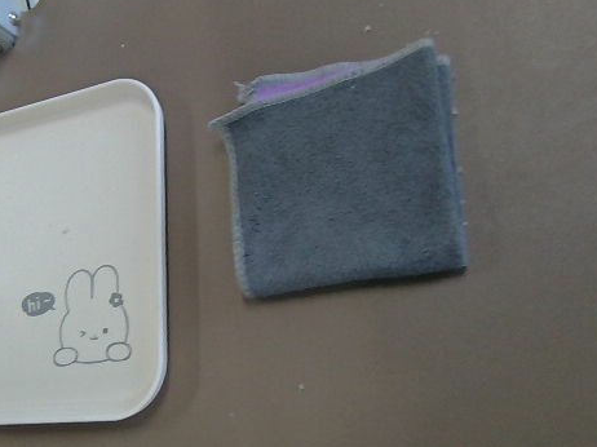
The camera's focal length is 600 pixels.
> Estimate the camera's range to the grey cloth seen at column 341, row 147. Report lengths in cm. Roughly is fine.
33
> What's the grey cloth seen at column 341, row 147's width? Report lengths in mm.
125
